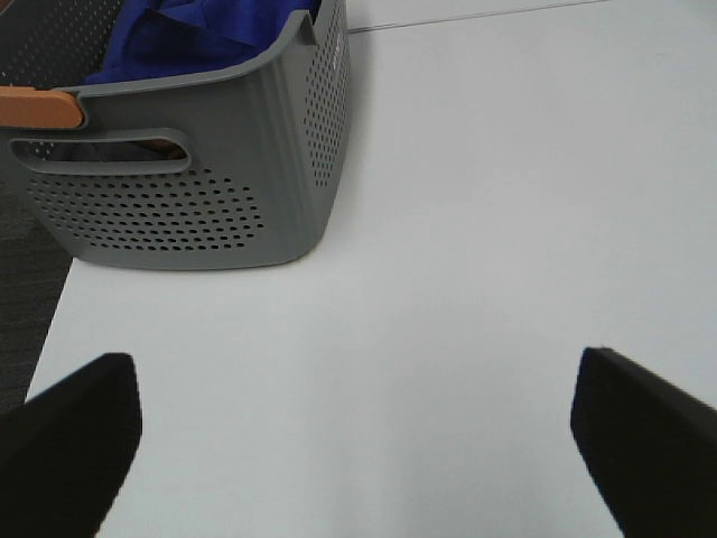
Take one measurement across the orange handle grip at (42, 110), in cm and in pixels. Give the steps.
Real span ≈ 2.4 cm
Endpoints: (42, 90), (42, 129)
Apparent span = 129 - 90 = 39 px
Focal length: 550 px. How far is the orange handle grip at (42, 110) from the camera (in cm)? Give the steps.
Distance = focal length * real span / apparent span = 550 * 2.4 / 39 = 33.8 cm
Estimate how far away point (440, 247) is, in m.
0.464
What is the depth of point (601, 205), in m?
0.475
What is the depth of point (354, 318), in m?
0.427
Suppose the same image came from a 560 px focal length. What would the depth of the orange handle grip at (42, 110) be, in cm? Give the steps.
Distance = focal length * real span / apparent span = 560 * 2.4 / 39 = 34.5 cm
